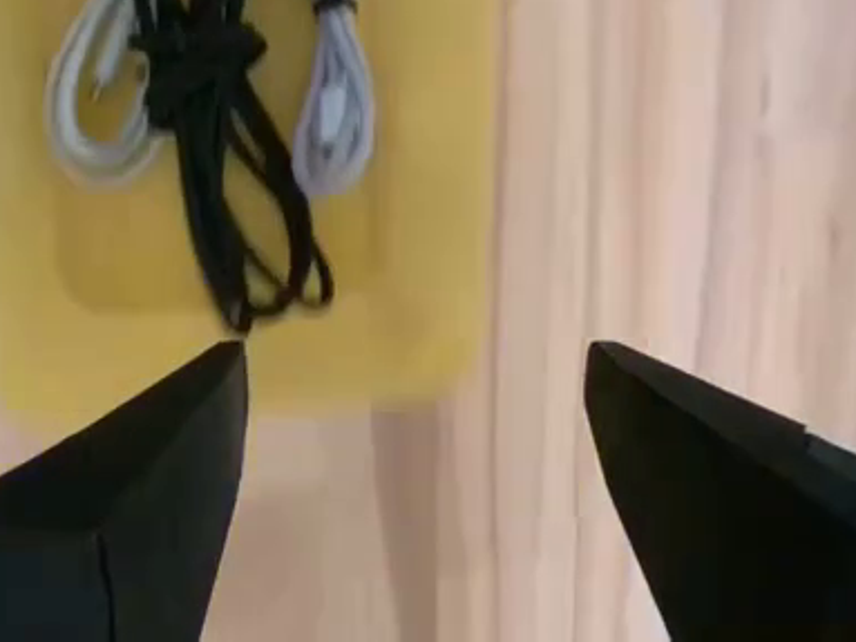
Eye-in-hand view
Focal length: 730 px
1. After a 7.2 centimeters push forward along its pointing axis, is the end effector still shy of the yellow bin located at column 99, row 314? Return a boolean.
true
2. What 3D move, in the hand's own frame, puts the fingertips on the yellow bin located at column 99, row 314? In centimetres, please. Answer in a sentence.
Move 9.7 centimeters to the left, 5.1 centimeters down and 12.1 centimeters forward.
